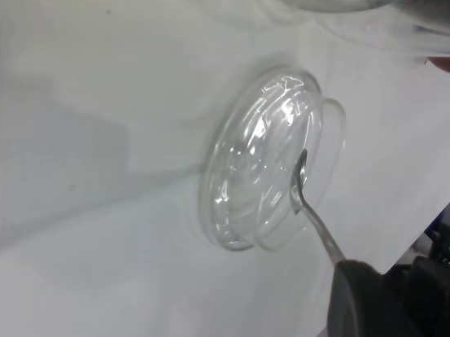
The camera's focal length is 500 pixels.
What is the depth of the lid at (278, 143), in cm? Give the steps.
Physical size ≈ 9.5 cm
Endpoints: (230, 249), (310, 74)
Size in the image = √((310 − 230)² + (249 − 74)²) = 192 px
Depth = focal length × physical size / size in the image = 500 × 9.5 / 192 = 24.7 cm
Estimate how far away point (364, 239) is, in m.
0.450
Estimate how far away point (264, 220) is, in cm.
26.9
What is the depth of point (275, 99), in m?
0.227
